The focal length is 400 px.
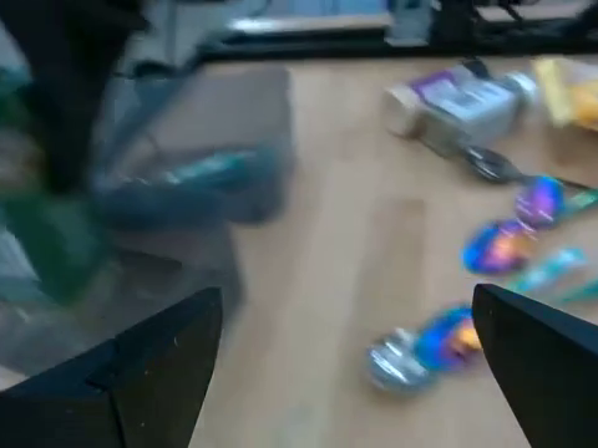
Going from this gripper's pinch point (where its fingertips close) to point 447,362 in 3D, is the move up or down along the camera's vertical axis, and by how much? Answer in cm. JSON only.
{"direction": "down", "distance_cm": 6.1}

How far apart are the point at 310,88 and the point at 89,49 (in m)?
0.405

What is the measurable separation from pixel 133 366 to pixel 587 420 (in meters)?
0.077

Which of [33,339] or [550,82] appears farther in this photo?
[550,82]

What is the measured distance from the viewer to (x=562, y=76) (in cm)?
36.5

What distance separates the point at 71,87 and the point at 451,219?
0.904ft

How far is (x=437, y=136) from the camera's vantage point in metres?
0.375

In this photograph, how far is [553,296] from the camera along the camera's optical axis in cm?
26.2

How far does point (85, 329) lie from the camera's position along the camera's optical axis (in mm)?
301

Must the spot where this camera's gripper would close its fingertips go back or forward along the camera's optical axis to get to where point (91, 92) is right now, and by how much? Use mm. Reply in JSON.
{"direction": "forward", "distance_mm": 44}

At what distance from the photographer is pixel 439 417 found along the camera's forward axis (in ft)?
0.725

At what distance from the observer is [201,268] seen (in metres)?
0.320

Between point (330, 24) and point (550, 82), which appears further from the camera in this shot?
point (330, 24)

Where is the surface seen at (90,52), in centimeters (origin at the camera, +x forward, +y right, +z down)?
(14.4, -7.4, -6.1)

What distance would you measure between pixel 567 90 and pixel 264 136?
28.5 cm

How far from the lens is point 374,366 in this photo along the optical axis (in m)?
0.226

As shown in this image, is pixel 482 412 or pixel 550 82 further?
pixel 550 82

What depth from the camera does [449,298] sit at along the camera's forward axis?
273 mm

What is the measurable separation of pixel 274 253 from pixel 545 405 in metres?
0.260

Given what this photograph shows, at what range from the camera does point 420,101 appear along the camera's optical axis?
0.386 m

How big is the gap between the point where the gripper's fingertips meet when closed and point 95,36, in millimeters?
124

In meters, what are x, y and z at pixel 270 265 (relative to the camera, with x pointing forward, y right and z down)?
(0.319, -0.022, 0.033)

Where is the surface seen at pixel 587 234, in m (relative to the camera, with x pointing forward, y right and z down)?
(0.292, 0.214, 0.008)

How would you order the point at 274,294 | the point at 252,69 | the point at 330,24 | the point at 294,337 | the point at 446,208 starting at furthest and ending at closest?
the point at 330,24, the point at 252,69, the point at 446,208, the point at 274,294, the point at 294,337

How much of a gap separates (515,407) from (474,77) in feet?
1.262

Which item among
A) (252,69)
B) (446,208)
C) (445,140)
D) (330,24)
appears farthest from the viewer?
(330,24)

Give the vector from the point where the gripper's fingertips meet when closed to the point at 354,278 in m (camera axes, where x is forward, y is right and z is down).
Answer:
(0.189, 0.029, 0.020)
